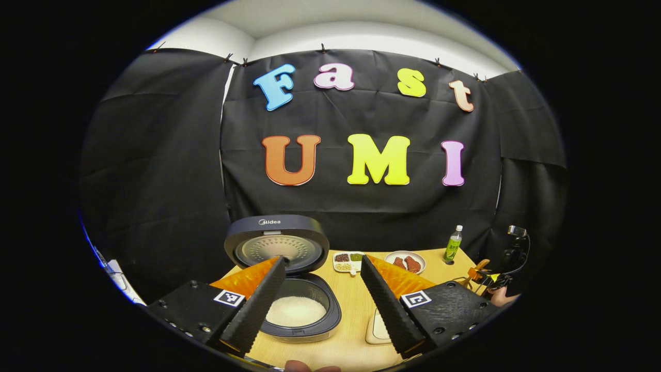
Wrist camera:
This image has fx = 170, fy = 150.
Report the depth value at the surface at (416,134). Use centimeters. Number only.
74.5
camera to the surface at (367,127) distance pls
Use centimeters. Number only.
80.1
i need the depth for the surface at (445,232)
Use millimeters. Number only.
775
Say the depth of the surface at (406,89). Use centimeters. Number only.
69.6
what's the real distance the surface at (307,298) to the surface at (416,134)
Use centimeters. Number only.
94.7
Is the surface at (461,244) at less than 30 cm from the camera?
no
